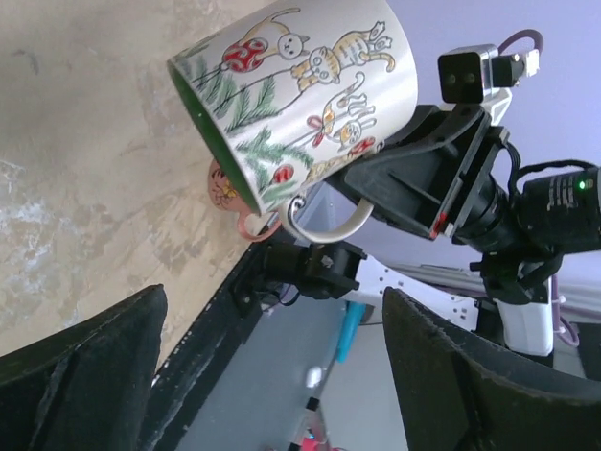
Suppose we store range-from-camera for the pink mug seen at x=225, y=199 and the cream ceramic mug seen at x=296, y=82. Which gets the minimum of the two ranges, the cream ceramic mug seen at x=296, y=82 or the pink mug seen at x=225, y=199?
the cream ceramic mug
If they were exactly equal in size, which would fill more of the frame: the cream ceramic mug seen at x=296, y=82 or the pink mug seen at x=225, y=199?
the cream ceramic mug
If the gripper was sweeping leftward in the camera view to line up with the pink mug seen at x=225, y=199 and stopped now, which describes its error, overshot or stopped short?
stopped short
